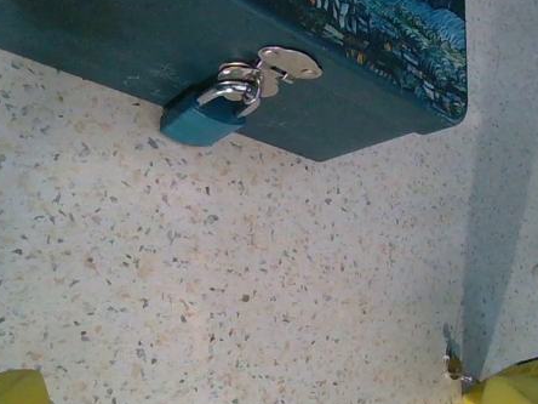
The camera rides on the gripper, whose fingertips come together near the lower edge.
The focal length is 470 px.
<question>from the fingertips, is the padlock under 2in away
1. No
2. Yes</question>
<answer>1</answer>
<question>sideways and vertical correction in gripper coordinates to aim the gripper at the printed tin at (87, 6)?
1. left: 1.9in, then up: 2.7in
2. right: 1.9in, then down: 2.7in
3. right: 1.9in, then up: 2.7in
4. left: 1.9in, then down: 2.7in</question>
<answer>1</answer>
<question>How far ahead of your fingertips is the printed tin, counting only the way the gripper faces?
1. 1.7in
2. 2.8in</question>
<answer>2</answer>
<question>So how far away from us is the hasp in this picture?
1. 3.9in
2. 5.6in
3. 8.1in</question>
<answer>2</answer>
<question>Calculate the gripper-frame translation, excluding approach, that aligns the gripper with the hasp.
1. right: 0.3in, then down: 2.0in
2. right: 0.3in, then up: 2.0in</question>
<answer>2</answer>
